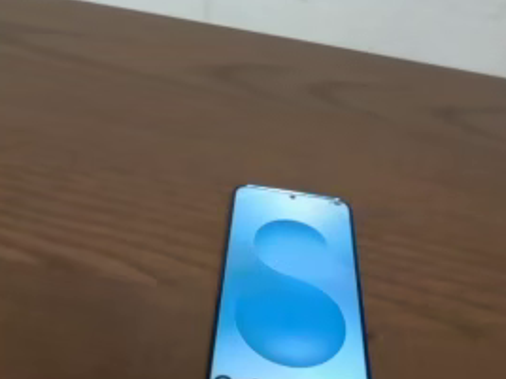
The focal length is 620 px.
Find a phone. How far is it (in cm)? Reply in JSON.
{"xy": [287, 376], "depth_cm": 27.6}
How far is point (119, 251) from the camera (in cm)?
33.5
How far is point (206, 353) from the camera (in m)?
0.288
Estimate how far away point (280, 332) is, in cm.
29.5
